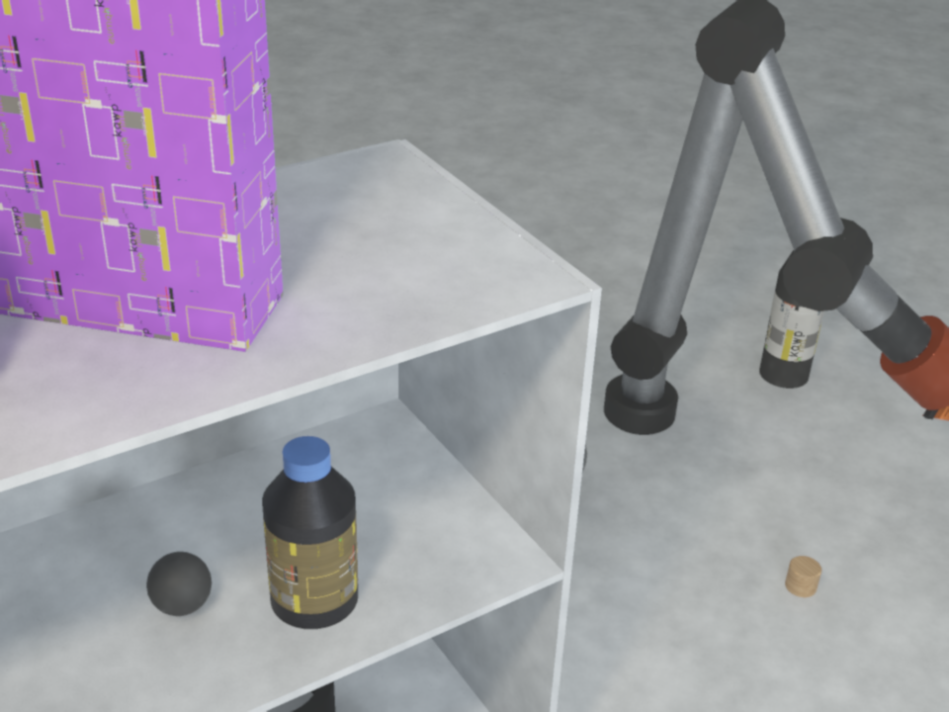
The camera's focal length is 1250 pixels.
Taking depth into account, point <610, 457> and the cylinder at <803, 577> are 266 mm apart.
The real-world distance between the ball at <179, 583> and the bottle at <310, 538> is approximately 99 mm.
Measured from the camera, the ball at <179, 583> is 815 mm away.
The distance between the lens and the bottle at <310, 538> is 788 mm.
The cylinder at <803, 577> appears at a camera distance of 1195 mm.
From the lens, point <795, 386> is about 1496 mm away.
Measured from the camera, the closer of point <422, 501> and point <610, 457> is point <422, 501>.
The photo places point <452, 603> at a depth of 858 mm.
